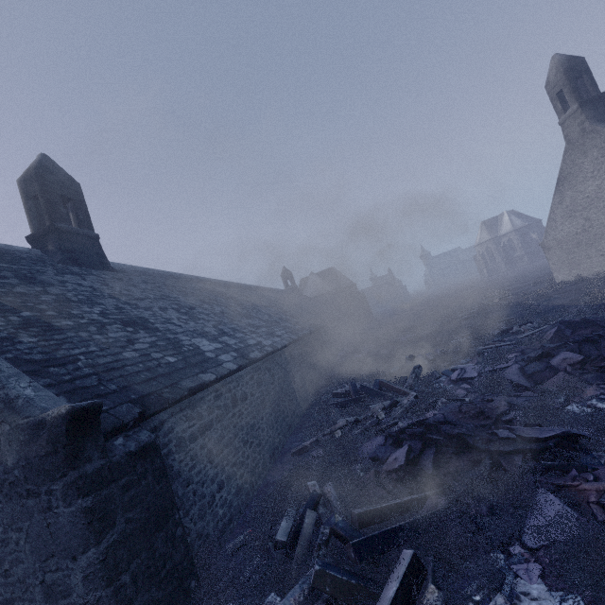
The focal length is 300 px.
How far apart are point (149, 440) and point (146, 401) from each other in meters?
0.73

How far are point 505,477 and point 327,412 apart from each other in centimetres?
628

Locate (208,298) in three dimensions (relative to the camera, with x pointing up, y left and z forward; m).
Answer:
(0.21, 4.70, 15.10)

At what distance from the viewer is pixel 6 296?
6.46 metres

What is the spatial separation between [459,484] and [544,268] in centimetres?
4547

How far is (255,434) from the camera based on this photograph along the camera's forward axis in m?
8.00

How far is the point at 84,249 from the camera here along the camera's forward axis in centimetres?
1168

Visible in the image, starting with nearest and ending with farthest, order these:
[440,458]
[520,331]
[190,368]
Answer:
[440,458] < [190,368] < [520,331]

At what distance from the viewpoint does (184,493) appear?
5.09 m

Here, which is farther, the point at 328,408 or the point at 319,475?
the point at 328,408

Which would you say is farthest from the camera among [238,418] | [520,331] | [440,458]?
[520,331]

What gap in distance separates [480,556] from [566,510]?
127cm

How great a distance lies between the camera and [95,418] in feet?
12.0

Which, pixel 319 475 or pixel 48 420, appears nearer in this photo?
pixel 48 420

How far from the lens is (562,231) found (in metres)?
20.9

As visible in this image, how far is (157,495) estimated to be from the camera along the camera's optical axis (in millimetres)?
4168

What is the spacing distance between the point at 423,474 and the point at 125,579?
14.0 feet

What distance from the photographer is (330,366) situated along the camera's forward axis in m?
20.8

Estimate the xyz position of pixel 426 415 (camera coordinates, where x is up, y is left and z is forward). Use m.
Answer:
(-2.69, -2.96, 7.20)

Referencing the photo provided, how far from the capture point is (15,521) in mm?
3535

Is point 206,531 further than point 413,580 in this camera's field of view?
Yes

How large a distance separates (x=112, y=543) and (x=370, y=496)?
3.56 metres

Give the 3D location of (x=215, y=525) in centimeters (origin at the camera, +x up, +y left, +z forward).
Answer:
(-404, 159, 549)
